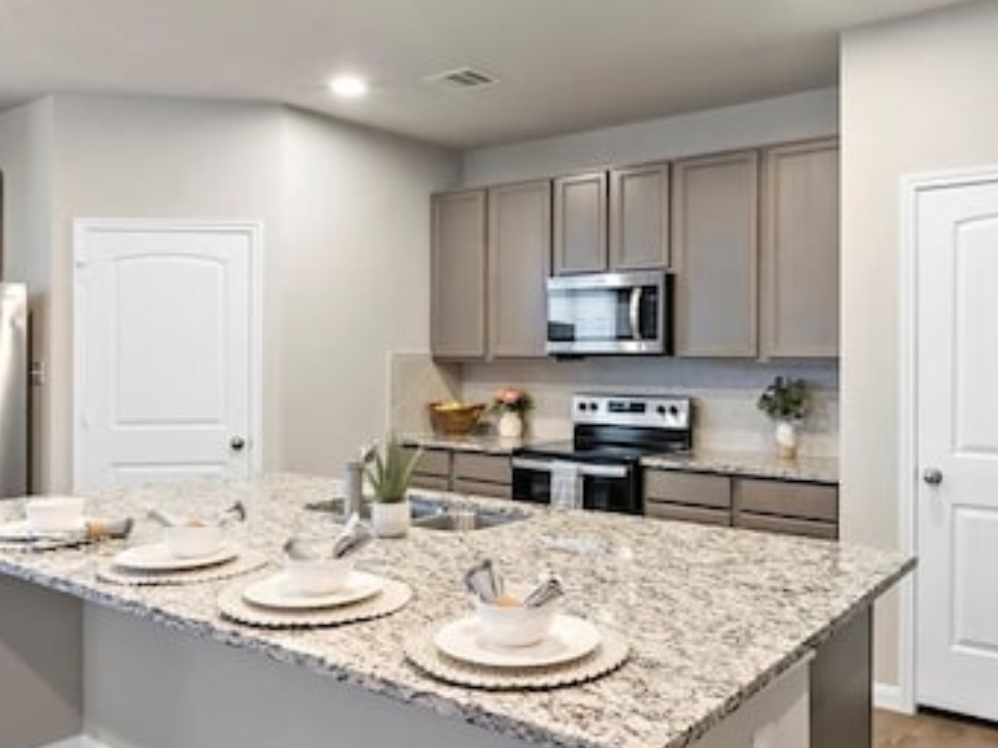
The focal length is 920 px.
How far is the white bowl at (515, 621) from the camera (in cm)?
143.0
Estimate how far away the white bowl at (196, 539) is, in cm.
205.9
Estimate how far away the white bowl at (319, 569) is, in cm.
174.5
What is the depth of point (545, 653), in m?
1.454
